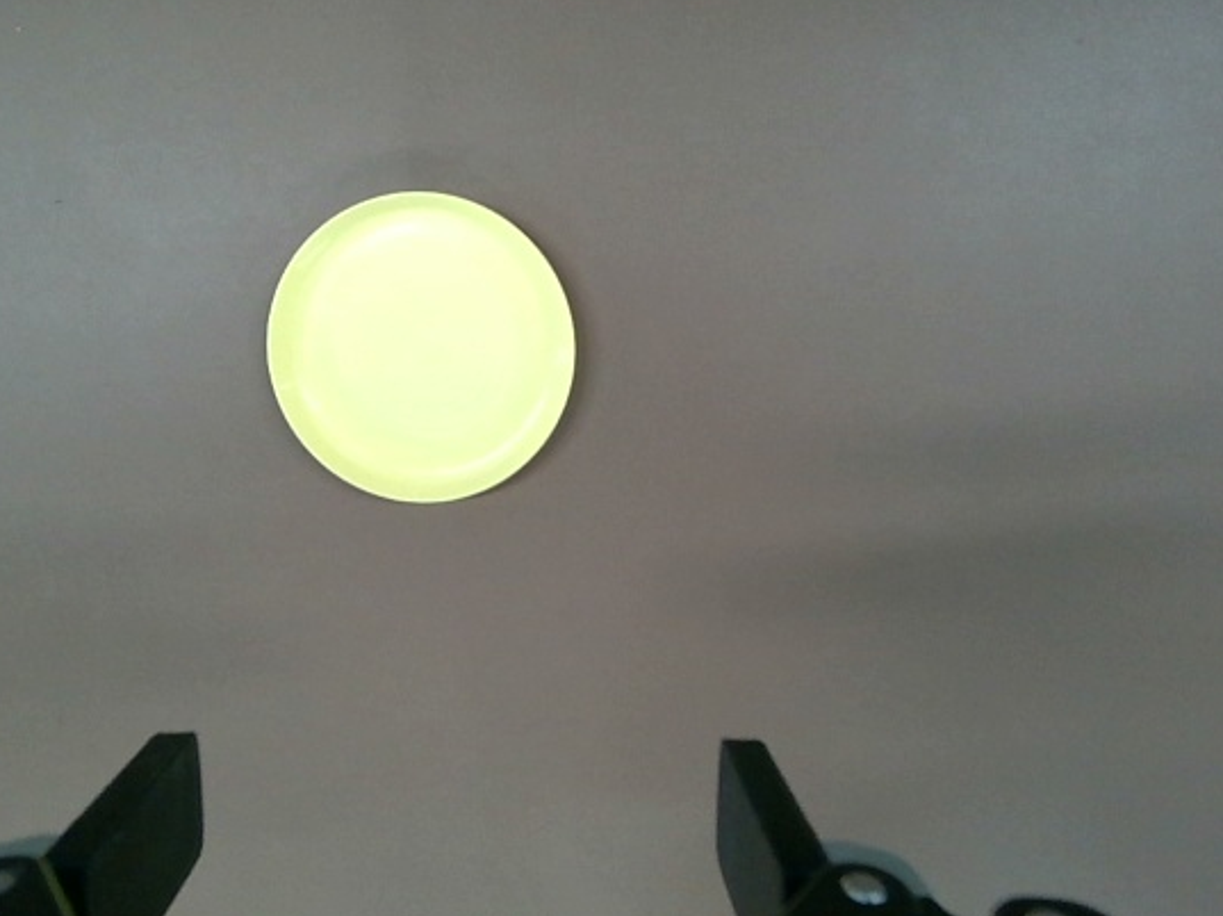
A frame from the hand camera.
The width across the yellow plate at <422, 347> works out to 18.6cm.
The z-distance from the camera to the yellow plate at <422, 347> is 54.1cm.
